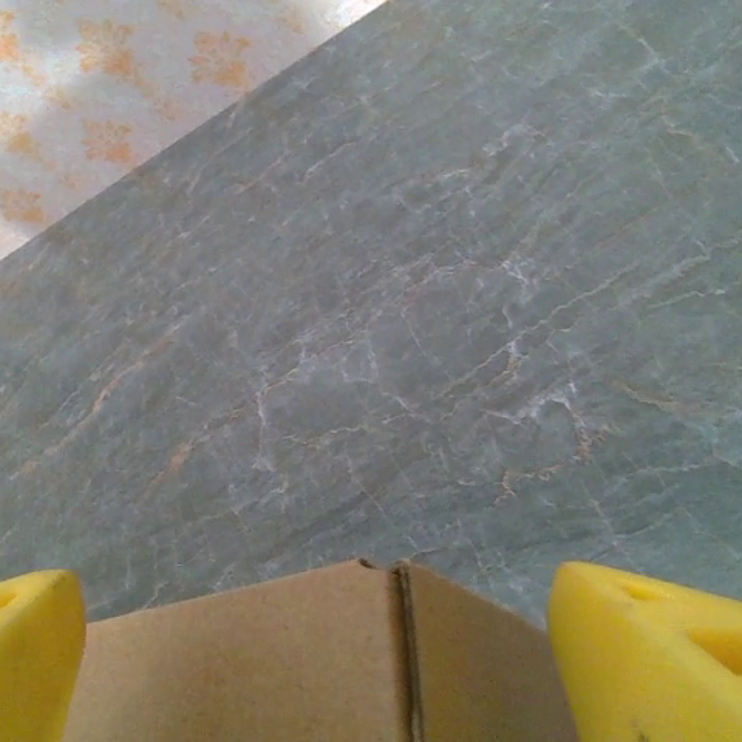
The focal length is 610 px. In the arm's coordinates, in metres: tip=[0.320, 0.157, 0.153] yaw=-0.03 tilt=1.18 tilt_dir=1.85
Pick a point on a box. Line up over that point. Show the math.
Box: at (354, 650)
Where the gripper would land: (328, 599)
Offset right in the picture ≈ 0.004 m
Offset up in the picture ≈ -0.008 m
Picture right, in the arm's axes = (cos(yaw), sin(yaw)) = (cos(-0.03), sin(-0.03)) = (1.000, -0.030)
Picture up, in the arm's axes = (-sin(yaw), cos(yaw)) = (0.030, 1.000)
Move = offset right × picture right + offset up × picture up = 0.004 × (1.000, -0.030) + (-0.008) × (0.030, 1.000) = (0.004, -0.008) m
Target = tip + move = (0.320, 0.157) + (0.004, -0.008) = (0.324, 0.149) m
Distance to move = √(0.004² + (-0.008)²) = 0.009 m
Lined up before moving (within 0.02 m)? 0.009 < 0.02, so yes
